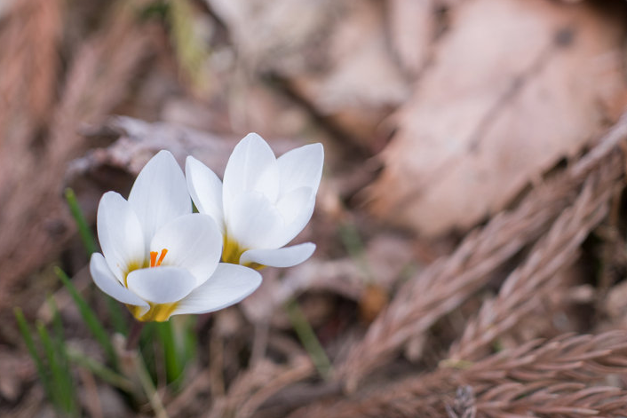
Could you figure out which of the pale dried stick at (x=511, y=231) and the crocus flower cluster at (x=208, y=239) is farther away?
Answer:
pale dried stick
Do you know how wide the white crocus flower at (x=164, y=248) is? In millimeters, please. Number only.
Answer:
32
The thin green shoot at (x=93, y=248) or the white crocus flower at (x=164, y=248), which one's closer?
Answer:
white crocus flower
